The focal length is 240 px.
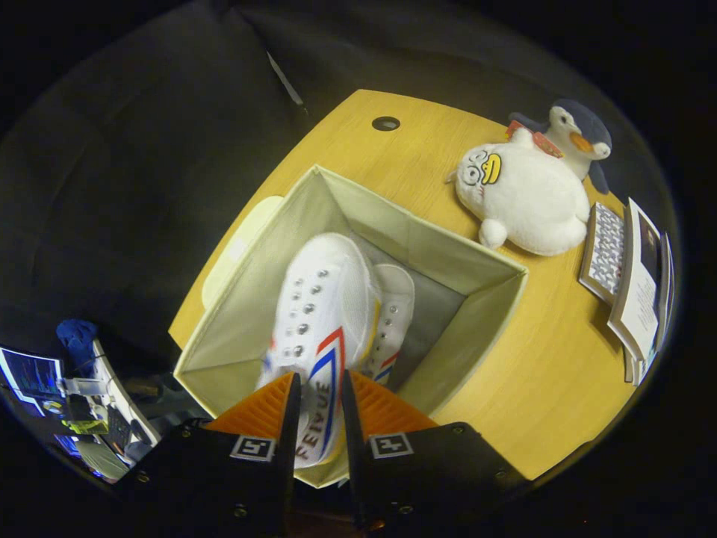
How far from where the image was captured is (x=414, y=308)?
12.08 inches

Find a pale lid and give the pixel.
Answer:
(239,246)

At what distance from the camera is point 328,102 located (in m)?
0.65

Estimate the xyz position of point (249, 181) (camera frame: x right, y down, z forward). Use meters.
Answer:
(-0.380, -0.370, 0.767)

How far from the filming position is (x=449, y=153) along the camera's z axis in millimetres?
384

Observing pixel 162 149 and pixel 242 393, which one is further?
pixel 162 149

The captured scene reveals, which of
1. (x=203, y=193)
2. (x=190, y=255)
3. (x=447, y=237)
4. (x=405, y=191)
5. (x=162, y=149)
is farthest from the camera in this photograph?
(x=190, y=255)

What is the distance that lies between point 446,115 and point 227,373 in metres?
0.68

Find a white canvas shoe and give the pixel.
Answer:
(321, 306)

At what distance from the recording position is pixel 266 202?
16.31 inches

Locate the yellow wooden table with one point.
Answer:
(553, 388)

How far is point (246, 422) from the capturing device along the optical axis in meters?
0.07

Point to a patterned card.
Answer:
(606,255)

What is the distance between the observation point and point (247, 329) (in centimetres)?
24.0

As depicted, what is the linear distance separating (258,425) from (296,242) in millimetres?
193

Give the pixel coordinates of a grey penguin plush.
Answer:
(575,134)

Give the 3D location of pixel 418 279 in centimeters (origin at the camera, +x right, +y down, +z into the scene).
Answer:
(8.0, 1.6, 31.8)

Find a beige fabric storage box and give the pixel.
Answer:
(485, 314)

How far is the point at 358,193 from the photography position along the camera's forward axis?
201 millimetres

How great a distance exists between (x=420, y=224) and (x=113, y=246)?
81.3 cm

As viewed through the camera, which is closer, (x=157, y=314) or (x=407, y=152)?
(x=407, y=152)

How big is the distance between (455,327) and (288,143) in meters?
0.91

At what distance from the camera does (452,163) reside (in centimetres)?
37.5
